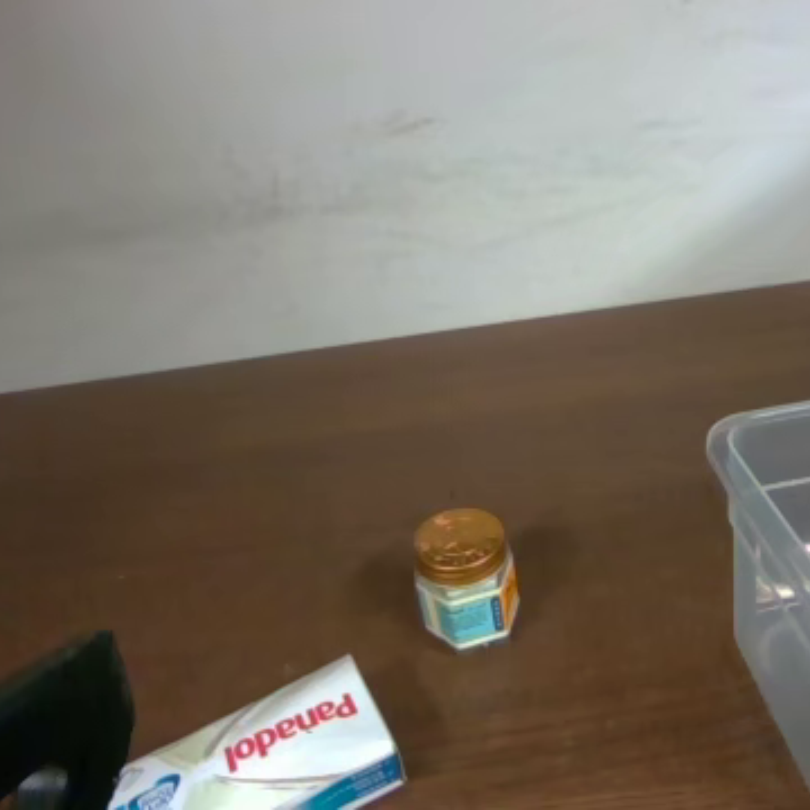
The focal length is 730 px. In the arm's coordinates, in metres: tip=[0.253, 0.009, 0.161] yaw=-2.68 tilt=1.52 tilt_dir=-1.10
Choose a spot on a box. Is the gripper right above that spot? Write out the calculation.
Box: pixel (298, 752)
Going straight down, the gripper lands: below the picture
Gap right in the picture ≈ -0.086 m
Gap up in the picture ≈ 0.100 m
Picture right, in the arm's axes = (cos(yaw), sin(yaw)) = (cos(-2.68), sin(-2.68)) = (-0.895, -0.445)
Picture up, in the arm's axes = (-sin(yaw), cos(yaw)) = (0.445, -0.895)
Move = gap right · picture right + gap up · picture up = -0.086 · (-0.895, -0.445) + 0.100 · (0.445, -0.895) = (0.121, -0.051) m
New position = tip + move = (0.253, 0.009) + (0.121, -0.051) = (0.374, -0.042) m
Distance to move = √(0.121² + (-0.051)²) = 0.131 m
Lined up (within 0.02 m)? 0.131 ≥ 0.02, so no
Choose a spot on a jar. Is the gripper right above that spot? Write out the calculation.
Jar: pixel (469, 597)
Going straight down, the gripper lands: below the picture
Gap right in the picture ≈ -0.025 m
Gap up in the picture ≈ 0.163 m
Picture right, in the arm's axes = (cos(yaw), sin(yaw)) = (cos(-2.68), sin(-2.68)) = (-0.895, -0.445)
Picture up, in the arm's axes = (-sin(yaw), cos(yaw)) = (0.445, -0.895)
Move = gap right · picture right + gap up · picture up = -0.025 · (-0.895, -0.445) + 0.163 · (0.445, -0.895) = (0.095, -0.135) m
New position = tip + move = (0.253, 0.009) + (0.095, -0.135) = (0.348, -0.126) m
Distance to move = √(0.095² + (-0.135)²) = 0.165 m
Lined up (within 0.02 m)? 0.165 ≥ 0.02, so no
